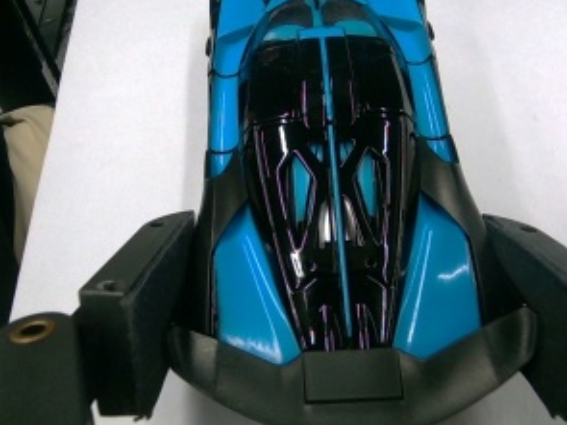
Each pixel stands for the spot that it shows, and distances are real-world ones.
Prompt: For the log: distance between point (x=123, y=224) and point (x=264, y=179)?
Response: Point (x=123, y=224) and point (x=264, y=179) are 6.4cm apart.

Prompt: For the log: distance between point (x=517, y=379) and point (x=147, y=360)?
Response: Point (x=517, y=379) and point (x=147, y=360) are 8.7cm apart.

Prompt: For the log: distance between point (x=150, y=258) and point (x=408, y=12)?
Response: Point (x=150, y=258) and point (x=408, y=12) are 8.3cm apart.

